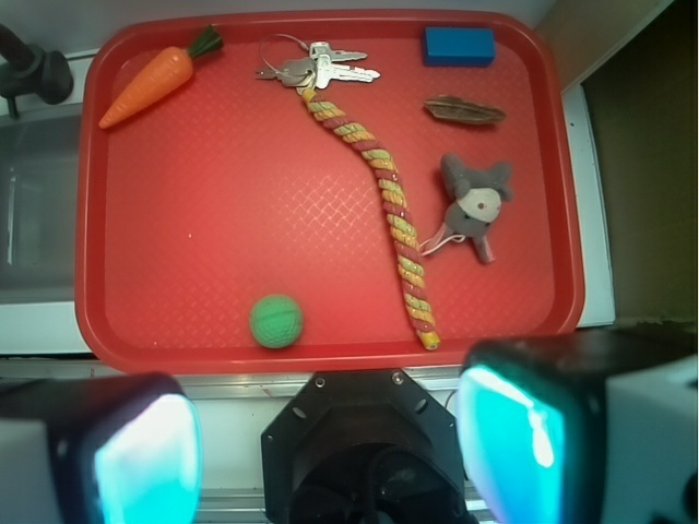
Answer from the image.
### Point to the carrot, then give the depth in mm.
(x=147, y=84), 278 millimetres

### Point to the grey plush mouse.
(x=476, y=202)

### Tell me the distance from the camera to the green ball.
244 millimetres

